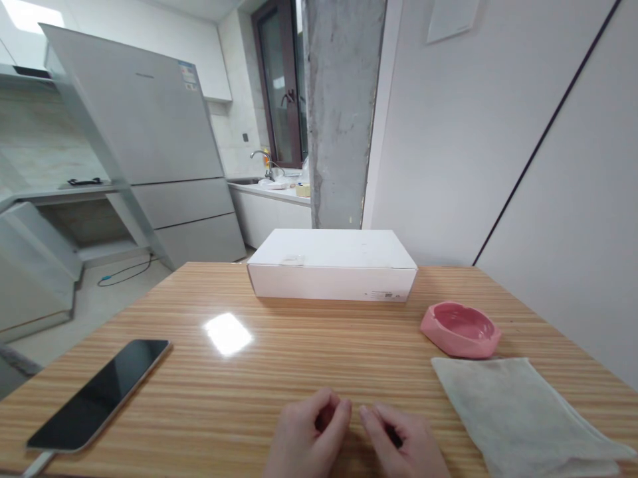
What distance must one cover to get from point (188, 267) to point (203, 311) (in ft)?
0.78

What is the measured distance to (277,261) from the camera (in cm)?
44.0

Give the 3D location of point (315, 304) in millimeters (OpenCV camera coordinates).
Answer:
(-9, 194, 470)

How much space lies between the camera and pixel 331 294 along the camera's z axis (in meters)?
0.46

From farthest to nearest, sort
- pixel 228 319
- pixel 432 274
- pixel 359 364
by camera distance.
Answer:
pixel 432 274, pixel 228 319, pixel 359 364

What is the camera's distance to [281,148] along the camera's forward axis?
2.04 metres

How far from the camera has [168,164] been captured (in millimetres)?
1204

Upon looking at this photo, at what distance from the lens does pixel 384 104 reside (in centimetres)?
56.9

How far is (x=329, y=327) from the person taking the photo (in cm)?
40.3

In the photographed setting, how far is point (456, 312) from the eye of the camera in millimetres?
392

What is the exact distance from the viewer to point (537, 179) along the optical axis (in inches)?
17.39

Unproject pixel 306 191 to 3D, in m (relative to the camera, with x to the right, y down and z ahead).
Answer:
(-0.067, -0.319, 1.052)

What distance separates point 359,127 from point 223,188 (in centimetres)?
117.2

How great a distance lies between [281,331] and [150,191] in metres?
1.38

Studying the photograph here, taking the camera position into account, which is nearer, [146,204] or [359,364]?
[359,364]

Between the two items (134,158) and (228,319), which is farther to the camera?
(134,158)

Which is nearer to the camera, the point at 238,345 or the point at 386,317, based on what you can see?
the point at 238,345

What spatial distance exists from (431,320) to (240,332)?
0.35 m

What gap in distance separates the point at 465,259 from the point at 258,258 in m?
0.61

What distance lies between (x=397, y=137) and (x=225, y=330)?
76.3 centimetres

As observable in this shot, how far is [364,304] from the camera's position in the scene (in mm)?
470

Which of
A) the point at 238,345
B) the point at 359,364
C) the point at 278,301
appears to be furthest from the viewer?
the point at 278,301

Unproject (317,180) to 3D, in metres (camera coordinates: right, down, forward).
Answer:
(-0.007, -0.307, 0.810)
